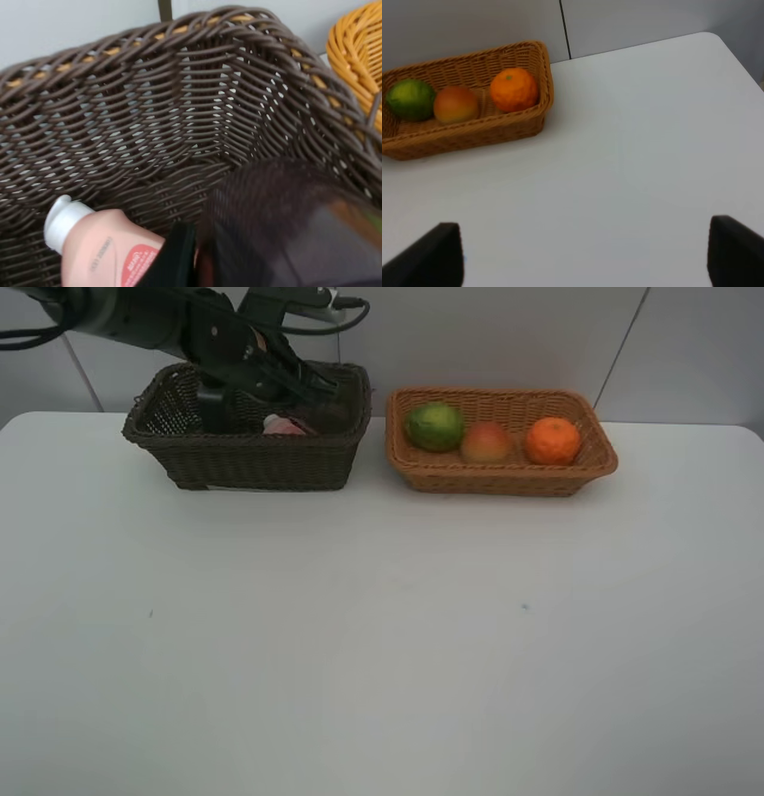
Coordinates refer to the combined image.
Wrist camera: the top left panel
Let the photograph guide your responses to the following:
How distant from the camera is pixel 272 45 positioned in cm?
15.3

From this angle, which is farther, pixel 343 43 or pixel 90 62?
pixel 343 43

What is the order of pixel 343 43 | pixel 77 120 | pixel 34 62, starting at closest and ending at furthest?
pixel 34 62 → pixel 77 120 → pixel 343 43

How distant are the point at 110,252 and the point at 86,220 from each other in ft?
0.076

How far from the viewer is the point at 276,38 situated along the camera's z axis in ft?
0.514

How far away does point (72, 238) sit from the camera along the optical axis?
0.500 ft

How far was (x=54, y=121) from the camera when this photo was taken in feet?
0.521

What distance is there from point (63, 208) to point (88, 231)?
2.3 centimetres

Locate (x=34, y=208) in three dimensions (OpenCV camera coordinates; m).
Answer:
(-0.101, 0.051, 0.192)

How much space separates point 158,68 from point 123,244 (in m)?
0.094

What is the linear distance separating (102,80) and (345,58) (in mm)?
148

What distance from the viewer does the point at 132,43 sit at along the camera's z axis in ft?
0.504

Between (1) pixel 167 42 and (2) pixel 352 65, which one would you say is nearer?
(1) pixel 167 42

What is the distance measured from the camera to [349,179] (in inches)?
5.45

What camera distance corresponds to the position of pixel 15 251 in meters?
0.193

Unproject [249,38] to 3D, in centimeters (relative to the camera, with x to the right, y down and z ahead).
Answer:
(3.1, -4.9, 15.7)

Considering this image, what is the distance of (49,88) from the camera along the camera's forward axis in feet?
0.492
